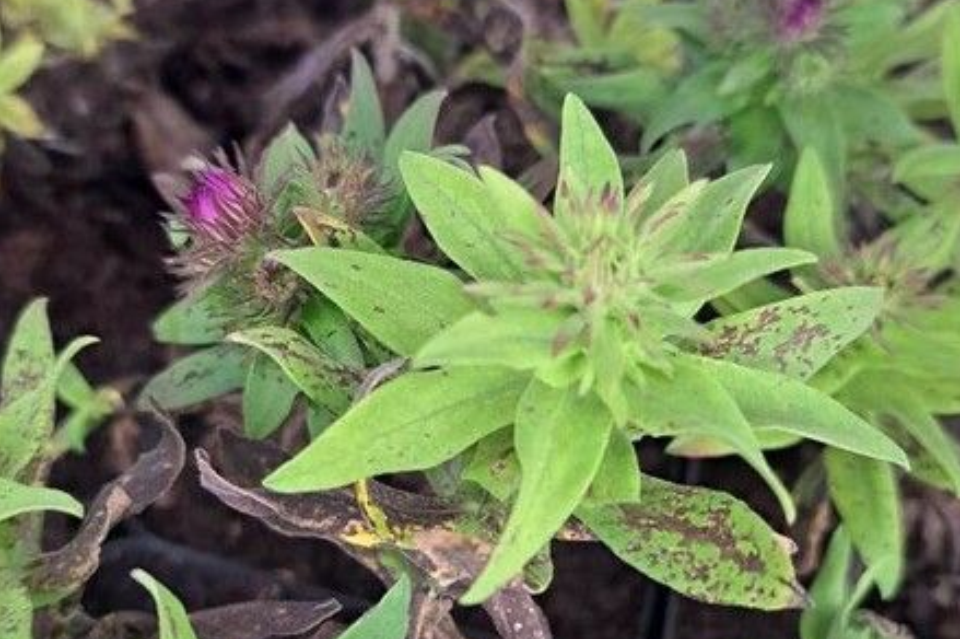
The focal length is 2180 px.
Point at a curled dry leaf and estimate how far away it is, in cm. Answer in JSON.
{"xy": [114, 510], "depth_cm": 36.5}
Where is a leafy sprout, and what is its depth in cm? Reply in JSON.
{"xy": [569, 351], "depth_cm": 31.6}
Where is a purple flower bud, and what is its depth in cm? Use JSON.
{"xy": [221, 204], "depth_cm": 34.3}
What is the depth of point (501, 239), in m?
0.325
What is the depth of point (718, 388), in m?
0.322
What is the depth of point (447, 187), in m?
0.333
